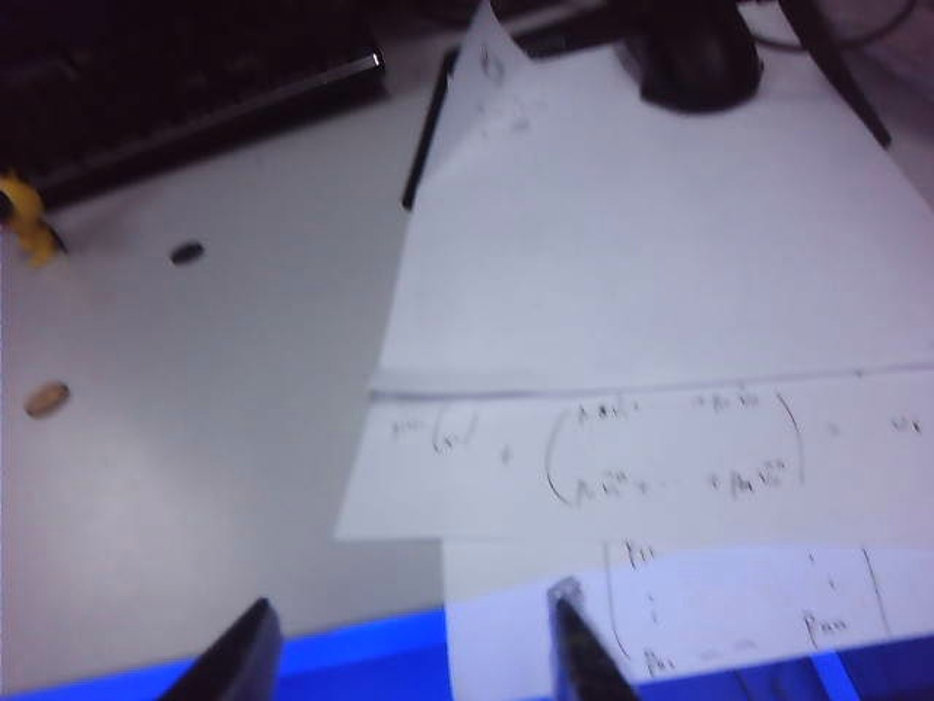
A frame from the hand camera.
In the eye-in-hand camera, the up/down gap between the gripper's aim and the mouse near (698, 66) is 0.020 m up.
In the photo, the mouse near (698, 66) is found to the right of the gripper.
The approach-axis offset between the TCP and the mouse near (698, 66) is 0.346 m.
